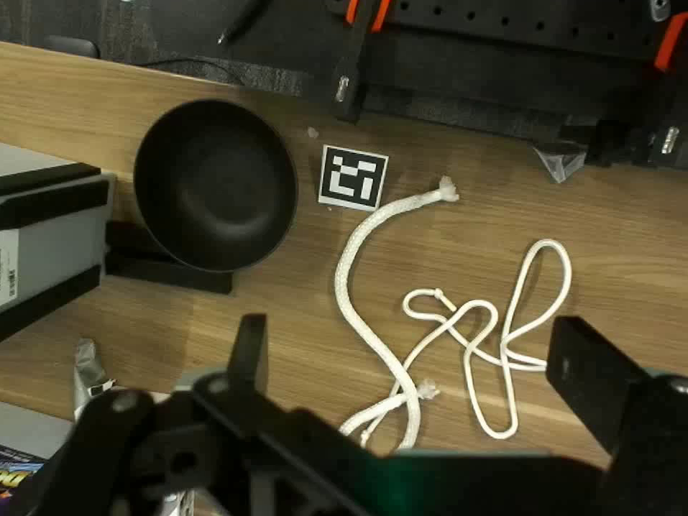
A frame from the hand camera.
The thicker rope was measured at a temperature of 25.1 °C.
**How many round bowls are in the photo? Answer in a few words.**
One bowl

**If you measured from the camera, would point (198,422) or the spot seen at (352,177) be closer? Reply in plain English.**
Point (198,422) is nearer.

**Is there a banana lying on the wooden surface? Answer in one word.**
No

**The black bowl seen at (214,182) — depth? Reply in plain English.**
It's about 57.4cm away.

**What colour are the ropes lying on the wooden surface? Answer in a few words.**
White

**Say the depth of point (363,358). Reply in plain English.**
Its depth is about 62.5cm.

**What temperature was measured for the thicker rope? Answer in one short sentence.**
The thicker rope was measured at 25.1 °C.

